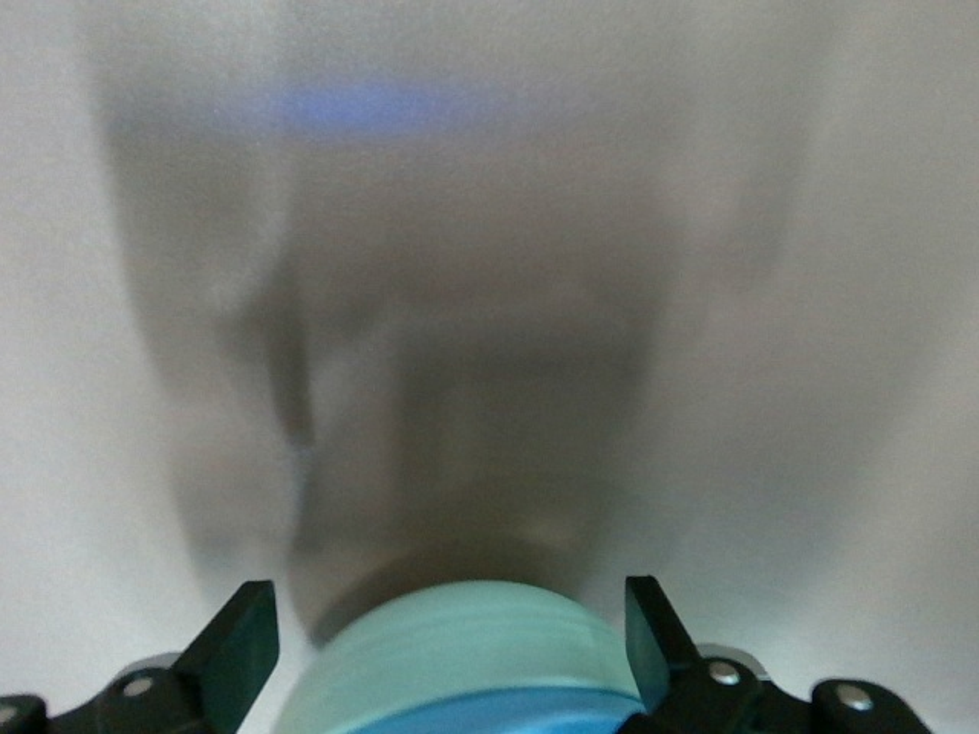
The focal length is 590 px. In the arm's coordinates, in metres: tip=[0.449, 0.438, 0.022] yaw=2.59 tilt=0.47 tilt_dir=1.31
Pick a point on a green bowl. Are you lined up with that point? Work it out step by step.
Green bowl: at (459, 650)
Spot straight below the gripper: (454, 584)
Offset right in the image ~ 0.000 m
Offset up in the image ~ -0.001 m
Image right, in the arm's axes = (cos(yaw), sin(yaw)) = (cos(2.59), sin(2.59)) = (-0.852, 0.524)
Image up, in the arm's axes = (-sin(yaw), cos(yaw)) = (-0.524, -0.852)
Move = offset right * image right + offset up * image up = 0.000 * (-0.852, 0.524) + (-0.001) * (-0.524, -0.852) = (0.001, 0.001) m
Target = tip + move = (0.449, 0.438) + (0.001, 0.001) = (0.450, 0.439) m
Length of the move = sqrt(0.001**2 + 0.001**2) = 0.001 m
Lined up (within 0.02 m)? 0.001 < 0.02, so yes
